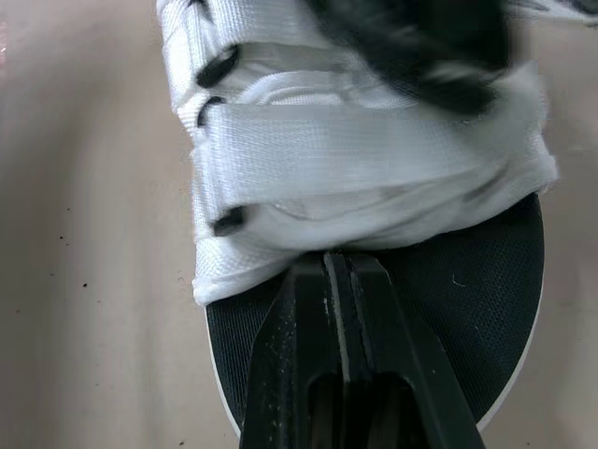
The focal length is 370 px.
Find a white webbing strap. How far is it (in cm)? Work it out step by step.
Position in the image: (271, 153)
Edges: (196, 166), (448, 121)
Size in pixels = sqrt((448 - 196)^2 + (166 - 121)^2) = 256 px
Physical size: about 5.6 cm
Depth = focal length * physical size / size in pixels = 370 * 5.6 / 256 = 8.1 cm
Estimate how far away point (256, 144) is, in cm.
7.4
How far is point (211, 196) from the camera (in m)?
0.07
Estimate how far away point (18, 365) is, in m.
0.12
